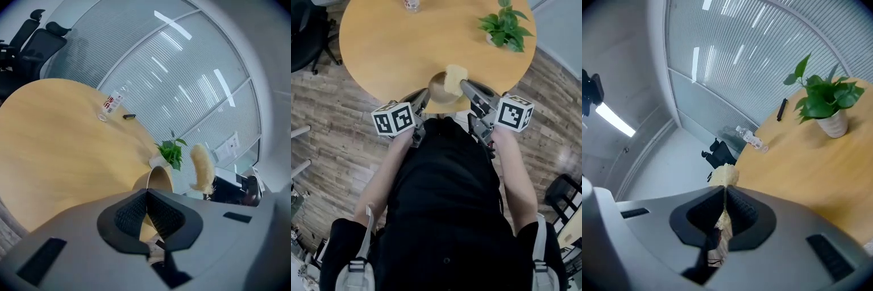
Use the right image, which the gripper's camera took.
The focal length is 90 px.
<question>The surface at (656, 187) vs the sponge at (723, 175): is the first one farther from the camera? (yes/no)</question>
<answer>Yes</answer>
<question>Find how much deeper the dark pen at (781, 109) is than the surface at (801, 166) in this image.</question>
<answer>33.7 centimetres</answer>
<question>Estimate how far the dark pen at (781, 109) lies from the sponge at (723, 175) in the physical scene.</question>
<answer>69.6 centimetres</answer>
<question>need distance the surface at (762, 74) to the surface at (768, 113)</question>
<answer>44.0 centimetres</answer>
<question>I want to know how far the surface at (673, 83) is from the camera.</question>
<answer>129.0 centimetres</answer>
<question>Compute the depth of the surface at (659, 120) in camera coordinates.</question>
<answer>267.9 centimetres</answer>
